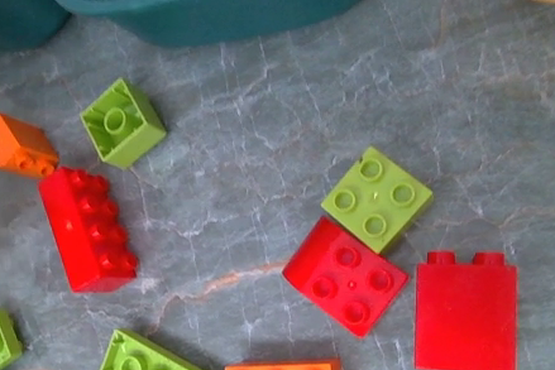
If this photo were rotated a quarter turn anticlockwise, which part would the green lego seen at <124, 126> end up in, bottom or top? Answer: Bottom
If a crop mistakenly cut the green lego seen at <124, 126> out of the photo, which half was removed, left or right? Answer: Left
